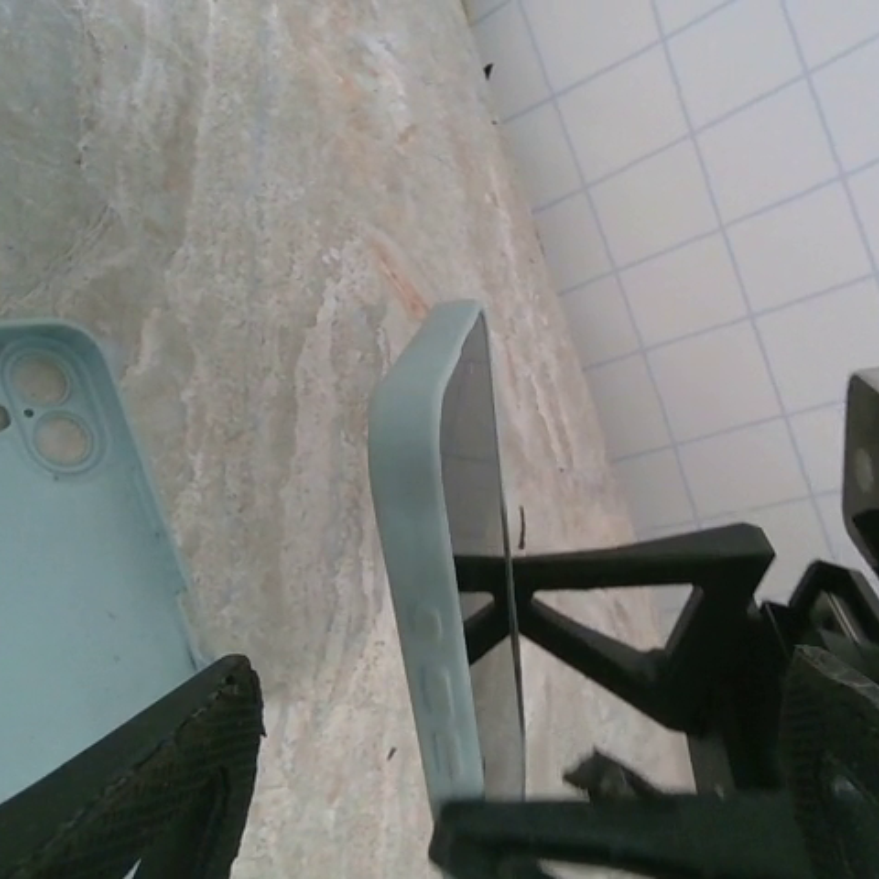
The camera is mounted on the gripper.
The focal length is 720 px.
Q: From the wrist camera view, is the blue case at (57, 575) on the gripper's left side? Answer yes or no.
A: Yes.
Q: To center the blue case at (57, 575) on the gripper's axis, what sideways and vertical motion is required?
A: Left 12.4 cm; down 4.6 cm.
